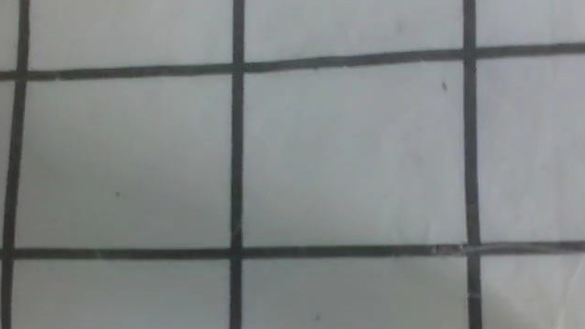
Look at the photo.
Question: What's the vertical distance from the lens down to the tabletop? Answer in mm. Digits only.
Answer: 180

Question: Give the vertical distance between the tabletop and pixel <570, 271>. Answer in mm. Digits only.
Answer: 0

